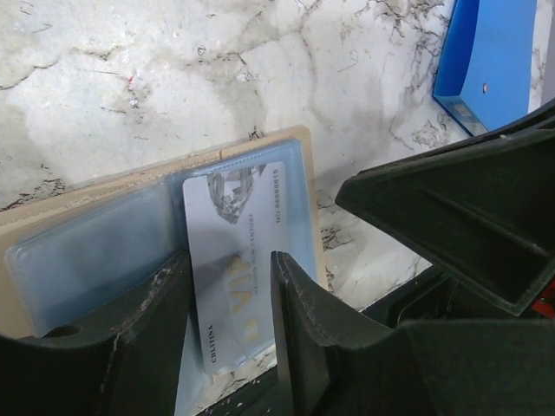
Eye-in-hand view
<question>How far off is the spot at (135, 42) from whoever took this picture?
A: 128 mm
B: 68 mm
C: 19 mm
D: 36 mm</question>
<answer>A: 128 mm</answer>
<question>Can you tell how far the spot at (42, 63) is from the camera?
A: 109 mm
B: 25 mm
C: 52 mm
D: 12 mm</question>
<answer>A: 109 mm</answer>
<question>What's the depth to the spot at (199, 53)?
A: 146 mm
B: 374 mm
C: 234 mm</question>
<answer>A: 146 mm</answer>
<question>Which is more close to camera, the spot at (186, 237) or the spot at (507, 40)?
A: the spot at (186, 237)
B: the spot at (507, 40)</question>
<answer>A: the spot at (186, 237)</answer>
